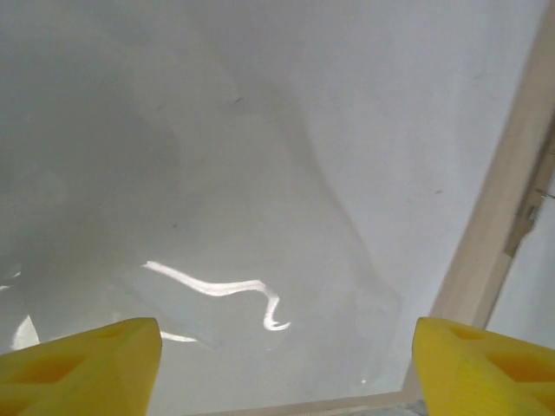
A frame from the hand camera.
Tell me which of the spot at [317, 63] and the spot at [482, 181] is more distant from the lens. The spot at [482, 181].
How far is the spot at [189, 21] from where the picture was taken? 4.2 in.
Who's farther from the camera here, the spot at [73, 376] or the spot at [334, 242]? The spot at [334, 242].
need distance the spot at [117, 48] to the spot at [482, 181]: 7.4 in.
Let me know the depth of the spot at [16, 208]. 3.8 in.
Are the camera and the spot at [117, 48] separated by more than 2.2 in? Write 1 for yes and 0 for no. 1
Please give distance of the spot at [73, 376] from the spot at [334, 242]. 4.4 in.
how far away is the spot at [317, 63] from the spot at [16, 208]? 4.3 in.
